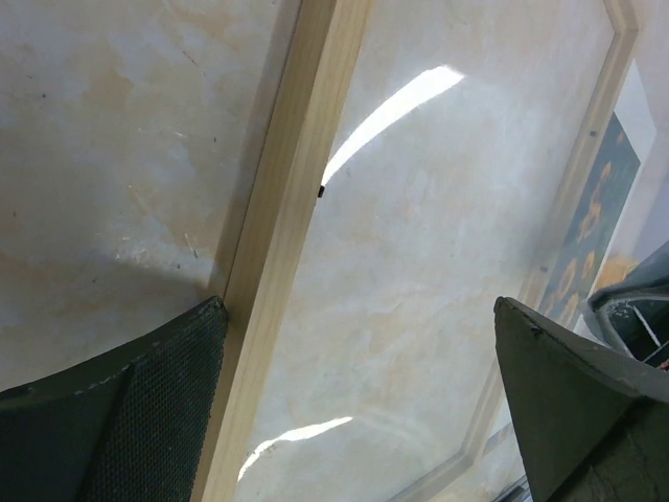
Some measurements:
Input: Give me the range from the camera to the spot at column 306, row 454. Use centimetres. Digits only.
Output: 22.8
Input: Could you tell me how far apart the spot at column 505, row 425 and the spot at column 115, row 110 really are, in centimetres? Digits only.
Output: 54.0
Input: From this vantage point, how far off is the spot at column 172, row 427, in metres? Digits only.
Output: 0.106
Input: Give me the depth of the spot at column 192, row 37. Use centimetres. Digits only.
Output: 12.0
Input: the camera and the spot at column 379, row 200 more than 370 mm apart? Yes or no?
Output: no
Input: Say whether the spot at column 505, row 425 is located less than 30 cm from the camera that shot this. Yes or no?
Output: no
